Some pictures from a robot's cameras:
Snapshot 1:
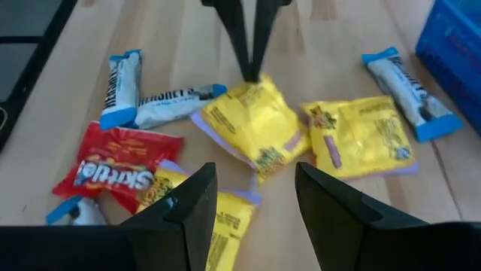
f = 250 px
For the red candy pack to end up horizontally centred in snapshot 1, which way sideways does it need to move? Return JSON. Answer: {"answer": "right"}
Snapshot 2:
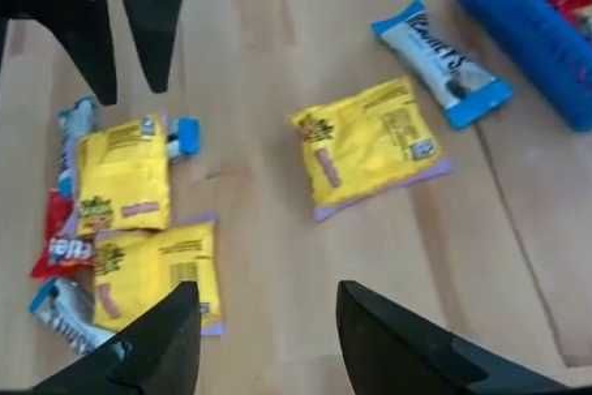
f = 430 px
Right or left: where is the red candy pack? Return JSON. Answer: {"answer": "left"}
